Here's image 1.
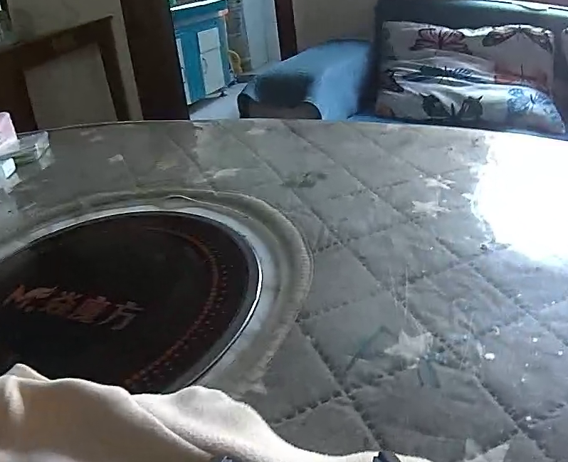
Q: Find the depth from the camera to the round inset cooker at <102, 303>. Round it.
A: Roughly 30 centimetres.
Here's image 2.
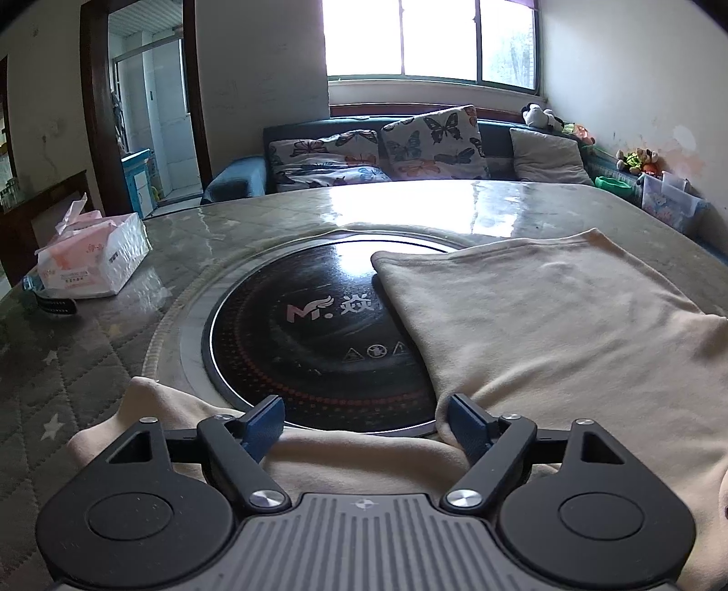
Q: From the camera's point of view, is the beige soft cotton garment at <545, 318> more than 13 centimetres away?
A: Yes.
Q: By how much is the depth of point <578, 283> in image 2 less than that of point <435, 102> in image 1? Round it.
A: 130 centimetres.
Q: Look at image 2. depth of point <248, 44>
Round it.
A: Roughly 138 centimetres.
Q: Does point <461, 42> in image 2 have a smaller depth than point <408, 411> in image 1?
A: No.
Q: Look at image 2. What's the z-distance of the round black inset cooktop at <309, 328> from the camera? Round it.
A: Roughly 23 centimetres.
